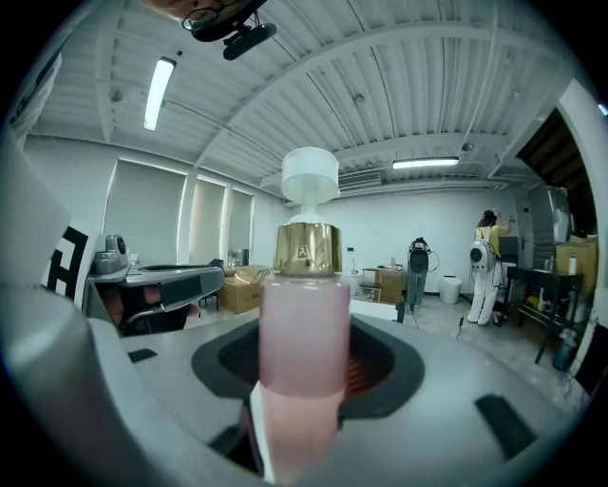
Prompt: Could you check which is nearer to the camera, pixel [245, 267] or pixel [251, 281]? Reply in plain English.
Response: Pixel [245, 267] and pixel [251, 281] differ in depth, and the closer of them is pixel [251, 281].

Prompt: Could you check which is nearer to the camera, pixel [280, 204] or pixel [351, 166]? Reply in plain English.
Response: Pixel [280, 204] and pixel [351, 166] differ in depth, and the closer of them is pixel [351, 166].

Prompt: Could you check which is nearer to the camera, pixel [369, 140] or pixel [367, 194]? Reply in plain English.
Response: Pixel [369, 140] and pixel [367, 194] differ in depth, and the closer of them is pixel [369, 140].

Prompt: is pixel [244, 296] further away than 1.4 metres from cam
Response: yep

